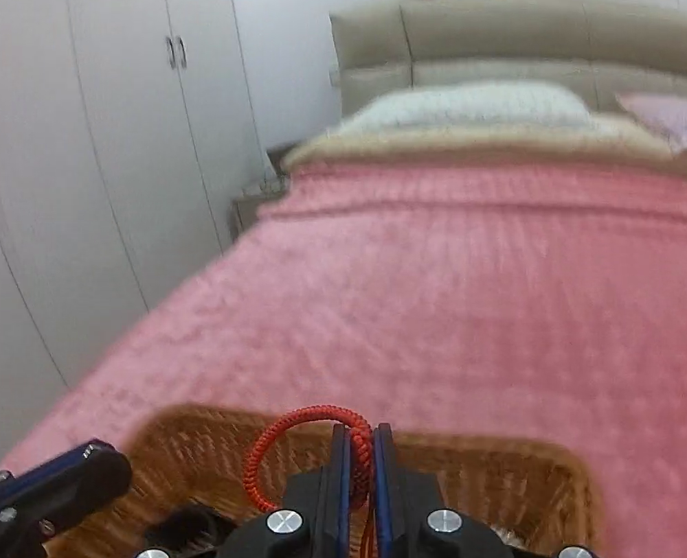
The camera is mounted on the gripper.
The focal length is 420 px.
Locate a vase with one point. Not in frame.
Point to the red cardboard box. Not in frame.
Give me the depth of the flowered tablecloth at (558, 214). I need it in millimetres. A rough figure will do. Not in frame.
Where in the image do you see the basket, and how far from the camera (in millimetres)? (528, 481), 192 mm
